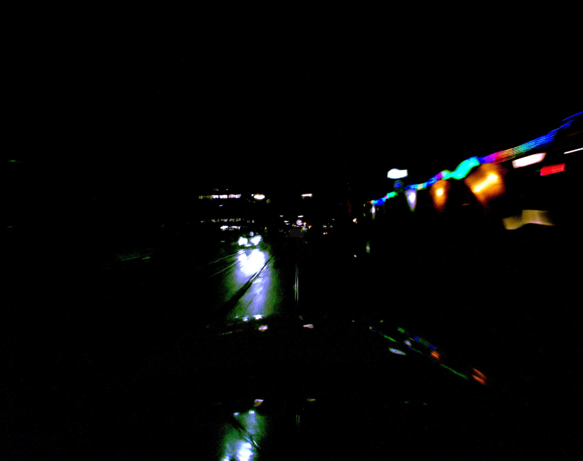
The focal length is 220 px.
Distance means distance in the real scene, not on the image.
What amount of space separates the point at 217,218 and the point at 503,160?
134ft

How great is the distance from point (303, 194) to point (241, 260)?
2851 centimetres

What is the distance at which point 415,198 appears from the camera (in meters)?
19.2

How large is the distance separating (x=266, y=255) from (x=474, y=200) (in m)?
13.1

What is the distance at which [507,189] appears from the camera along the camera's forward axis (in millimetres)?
11031

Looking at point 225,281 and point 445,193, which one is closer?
point 225,281

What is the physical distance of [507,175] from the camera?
10968 millimetres

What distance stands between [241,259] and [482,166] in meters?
14.4

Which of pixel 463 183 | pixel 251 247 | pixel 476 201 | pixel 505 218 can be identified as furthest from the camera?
pixel 251 247

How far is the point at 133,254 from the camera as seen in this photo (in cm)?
1125

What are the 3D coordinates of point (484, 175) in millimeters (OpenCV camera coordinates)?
(10595, -2992, 12229)

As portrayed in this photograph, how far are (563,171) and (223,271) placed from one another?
11.6 m

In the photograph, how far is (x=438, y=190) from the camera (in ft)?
52.7

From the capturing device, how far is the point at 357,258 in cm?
1209

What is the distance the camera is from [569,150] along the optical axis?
6539 millimetres

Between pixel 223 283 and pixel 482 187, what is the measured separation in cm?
1453

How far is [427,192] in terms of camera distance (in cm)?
1772

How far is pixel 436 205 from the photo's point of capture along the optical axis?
1640cm

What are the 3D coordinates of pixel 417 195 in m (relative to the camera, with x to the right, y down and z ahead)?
(10.56, -2.92, 18.87)

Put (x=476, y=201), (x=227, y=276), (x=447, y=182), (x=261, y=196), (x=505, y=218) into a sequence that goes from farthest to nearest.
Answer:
1. (x=261, y=196)
2. (x=447, y=182)
3. (x=476, y=201)
4. (x=505, y=218)
5. (x=227, y=276)

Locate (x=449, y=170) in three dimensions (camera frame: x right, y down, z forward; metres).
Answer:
(10.43, -3.93, 14.76)

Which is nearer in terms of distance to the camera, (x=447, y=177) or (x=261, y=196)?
(x=447, y=177)

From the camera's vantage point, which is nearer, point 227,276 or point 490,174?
point 227,276
